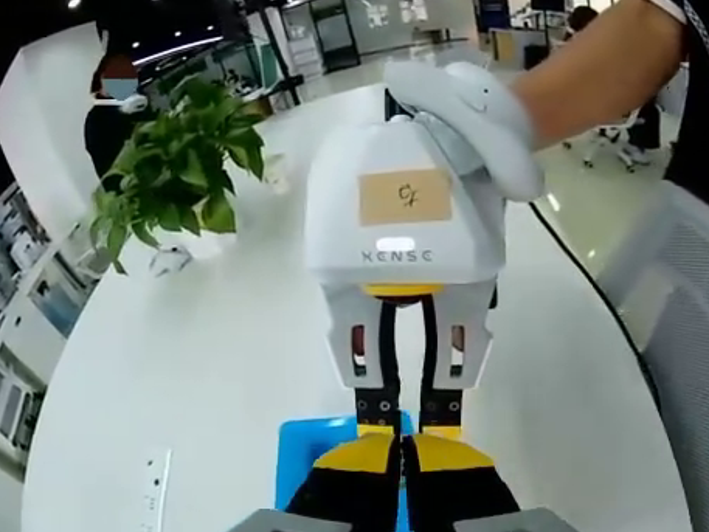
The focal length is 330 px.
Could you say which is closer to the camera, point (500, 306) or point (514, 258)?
point (500, 306)

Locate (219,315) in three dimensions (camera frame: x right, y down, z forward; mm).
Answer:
(-221, 76, 496)

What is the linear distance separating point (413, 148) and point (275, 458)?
0.331 m

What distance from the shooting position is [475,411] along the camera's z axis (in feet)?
0.904

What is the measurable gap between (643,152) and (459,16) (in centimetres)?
422.7

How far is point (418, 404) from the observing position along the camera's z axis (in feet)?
0.989

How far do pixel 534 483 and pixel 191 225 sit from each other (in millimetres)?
567

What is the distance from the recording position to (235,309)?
1.622 feet

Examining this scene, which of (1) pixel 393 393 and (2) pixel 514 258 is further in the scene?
(2) pixel 514 258

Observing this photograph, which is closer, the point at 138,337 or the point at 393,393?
the point at 393,393

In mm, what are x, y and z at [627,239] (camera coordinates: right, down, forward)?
(312, -37, 282)

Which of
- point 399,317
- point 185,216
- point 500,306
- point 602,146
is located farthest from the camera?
point 602,146

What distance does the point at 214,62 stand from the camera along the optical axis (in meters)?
4.453

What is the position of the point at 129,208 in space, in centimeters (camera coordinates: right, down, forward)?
(-39.4, -10.4, 46.5)

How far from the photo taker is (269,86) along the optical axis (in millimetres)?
1464

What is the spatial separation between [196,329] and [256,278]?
13.5cm

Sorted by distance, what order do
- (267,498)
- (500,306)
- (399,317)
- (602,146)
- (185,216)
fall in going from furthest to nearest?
(602,146) > (185,216) > (399,317) > (500,306) > (267,498)

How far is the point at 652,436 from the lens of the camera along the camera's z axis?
7.03 inches

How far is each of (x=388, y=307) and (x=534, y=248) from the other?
0.333 metres

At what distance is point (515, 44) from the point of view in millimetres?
3525

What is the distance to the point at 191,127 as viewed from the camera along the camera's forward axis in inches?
19.00

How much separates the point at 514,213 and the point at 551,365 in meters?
0.269

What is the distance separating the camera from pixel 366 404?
163 mm
